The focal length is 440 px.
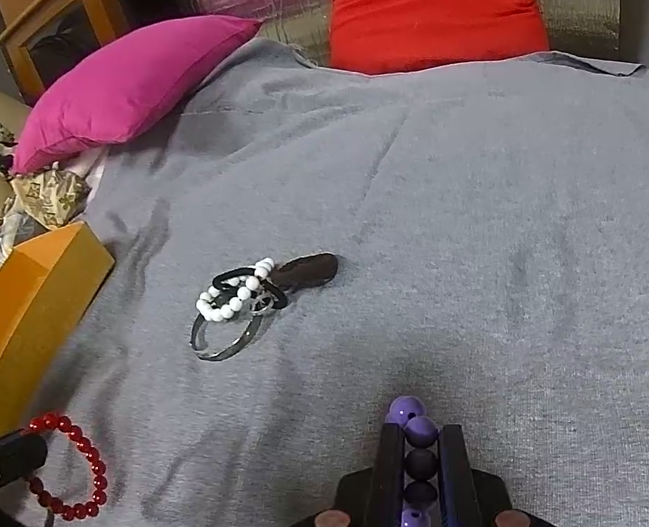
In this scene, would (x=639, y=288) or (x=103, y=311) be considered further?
(x=103, y=311)

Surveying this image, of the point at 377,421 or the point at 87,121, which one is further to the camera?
the point at 87,121

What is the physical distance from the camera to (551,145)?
36.4 centimetres

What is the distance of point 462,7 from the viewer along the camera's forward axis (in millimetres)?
661

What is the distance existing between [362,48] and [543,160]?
0.51m

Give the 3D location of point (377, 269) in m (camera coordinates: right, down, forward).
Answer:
(0.037, 0.004, 0.303)

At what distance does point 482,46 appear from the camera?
0.66 m

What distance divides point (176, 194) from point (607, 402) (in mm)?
512

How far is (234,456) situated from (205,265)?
19.7cm

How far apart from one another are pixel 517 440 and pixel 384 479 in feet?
0.46

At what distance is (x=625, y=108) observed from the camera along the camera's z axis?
390mm

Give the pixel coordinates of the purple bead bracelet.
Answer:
[419,433]

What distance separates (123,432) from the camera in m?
0.28

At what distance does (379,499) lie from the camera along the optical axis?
7.5 cm

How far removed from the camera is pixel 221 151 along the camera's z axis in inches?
23.53

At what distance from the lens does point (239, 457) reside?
0.23 m

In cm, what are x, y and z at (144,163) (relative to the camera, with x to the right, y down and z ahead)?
(-28.6, -16.1, 64.1)

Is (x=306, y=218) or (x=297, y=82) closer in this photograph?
(x=306, y=218)
